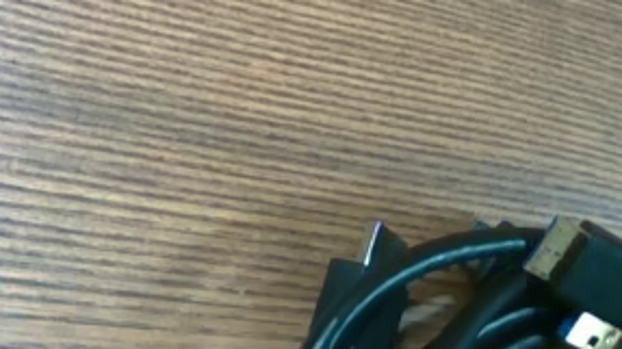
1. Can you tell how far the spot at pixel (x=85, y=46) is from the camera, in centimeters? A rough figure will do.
The depth is 14 cm.
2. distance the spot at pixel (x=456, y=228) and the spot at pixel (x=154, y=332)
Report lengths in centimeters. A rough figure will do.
Roughly 7 cm.
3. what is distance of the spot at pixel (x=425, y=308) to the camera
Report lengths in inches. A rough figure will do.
The spot at pixel (x=425, y=308) sits about 6 in away.
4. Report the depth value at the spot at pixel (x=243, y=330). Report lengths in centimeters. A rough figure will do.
14 cm from the camera.
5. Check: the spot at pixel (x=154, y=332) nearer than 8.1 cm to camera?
no
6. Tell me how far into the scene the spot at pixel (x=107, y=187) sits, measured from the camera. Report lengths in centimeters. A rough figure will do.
14 cm, roughly.
